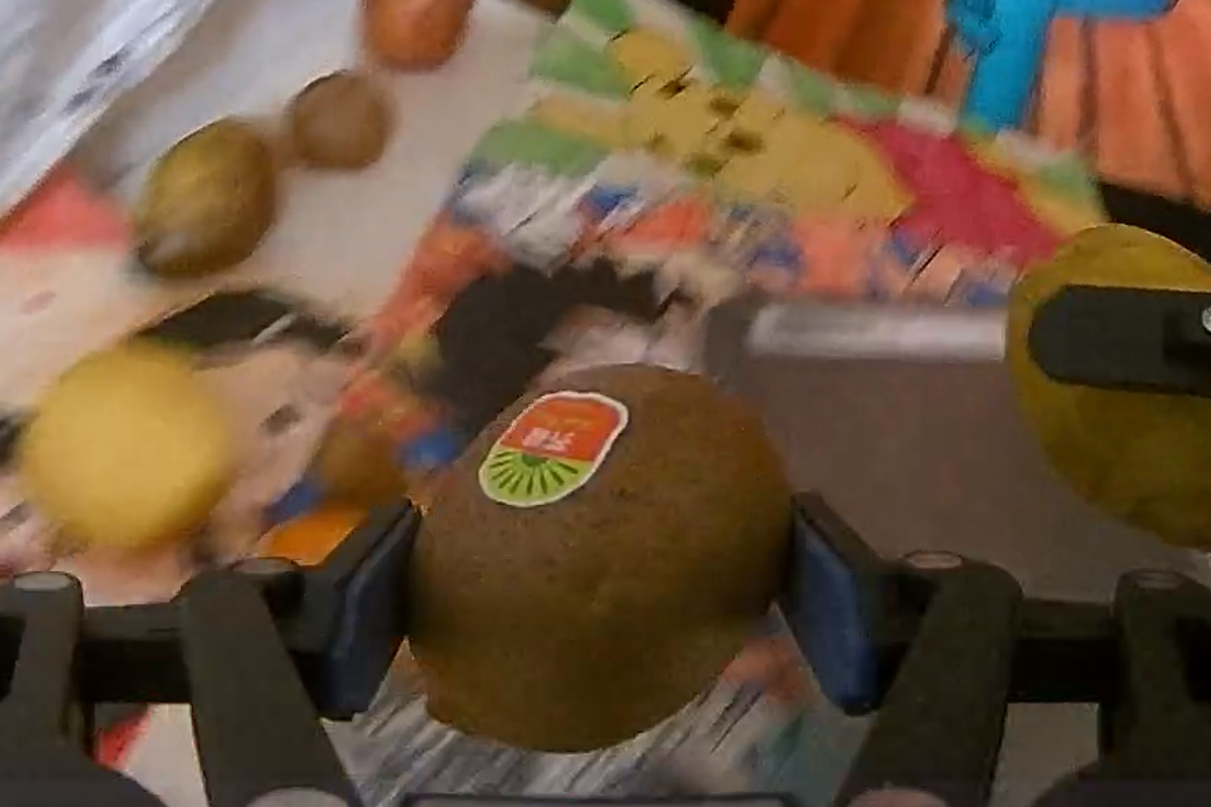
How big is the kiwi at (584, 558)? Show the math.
Real size: about 4.7 cm
Edges: (413, 558), (786, 558)
Size in pixels = 786 - 413 = 373 px
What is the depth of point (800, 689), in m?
0.27
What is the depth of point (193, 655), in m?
0.08
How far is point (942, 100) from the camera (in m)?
0.92
